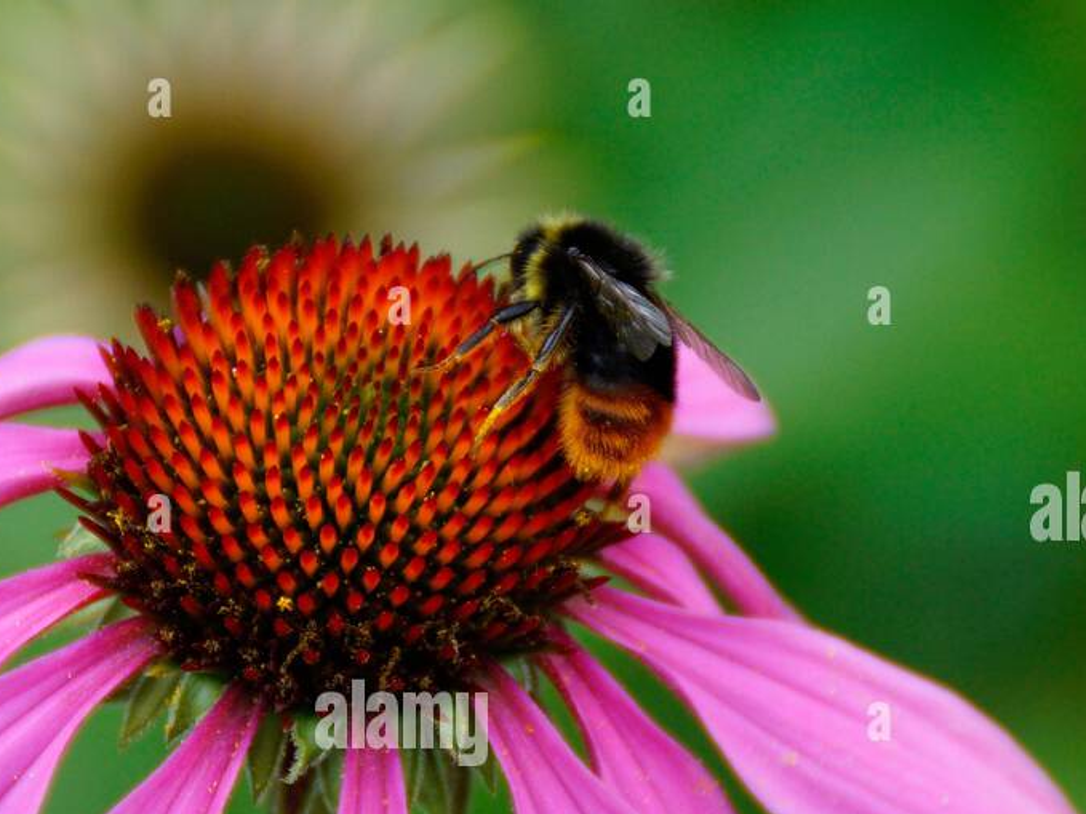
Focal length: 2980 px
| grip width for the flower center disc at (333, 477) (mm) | 31 |
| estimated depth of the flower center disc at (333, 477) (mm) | 179 |
